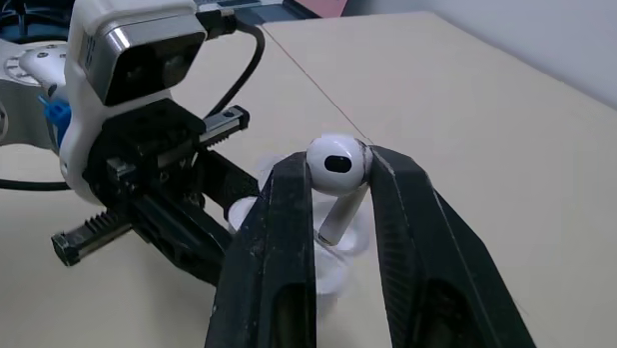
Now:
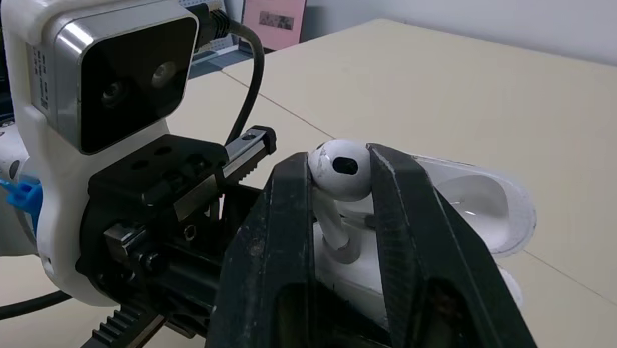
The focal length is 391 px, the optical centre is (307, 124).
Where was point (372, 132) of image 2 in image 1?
[373, 121]
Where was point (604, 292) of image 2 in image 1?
hidden
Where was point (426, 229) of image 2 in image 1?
on the gripper
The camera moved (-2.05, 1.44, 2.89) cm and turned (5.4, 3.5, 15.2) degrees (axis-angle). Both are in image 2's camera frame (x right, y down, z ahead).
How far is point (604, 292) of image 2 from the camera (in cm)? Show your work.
Match in image 1: hidden, so can't triangulate
Depth by eye ≈ 23.7 cm
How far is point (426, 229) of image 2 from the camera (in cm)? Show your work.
Match in image 1: it moves with the camera, so can't triangulate
Depth by eye ≈ 6.6 cm
